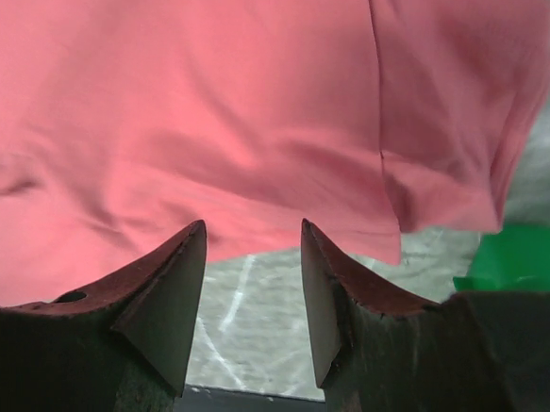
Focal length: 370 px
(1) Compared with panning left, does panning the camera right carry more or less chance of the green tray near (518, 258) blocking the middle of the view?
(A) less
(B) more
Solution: B
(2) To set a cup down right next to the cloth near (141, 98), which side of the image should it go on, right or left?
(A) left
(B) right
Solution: A
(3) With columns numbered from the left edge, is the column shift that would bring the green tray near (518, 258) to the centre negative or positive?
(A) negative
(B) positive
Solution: A
